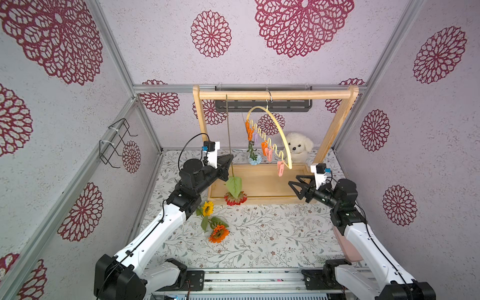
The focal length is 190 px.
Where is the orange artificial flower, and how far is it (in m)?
(220, 232), 0.842 m
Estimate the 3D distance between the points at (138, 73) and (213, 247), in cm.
90.1
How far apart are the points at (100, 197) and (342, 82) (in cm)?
123.7
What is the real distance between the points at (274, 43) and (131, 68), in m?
0.676
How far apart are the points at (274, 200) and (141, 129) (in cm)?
85.5
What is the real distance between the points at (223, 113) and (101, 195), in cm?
71.7
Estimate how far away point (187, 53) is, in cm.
83.6
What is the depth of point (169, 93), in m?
0.985
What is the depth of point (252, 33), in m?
0.777
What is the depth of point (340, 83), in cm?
95.1
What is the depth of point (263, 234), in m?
0.879
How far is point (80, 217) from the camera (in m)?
0.661
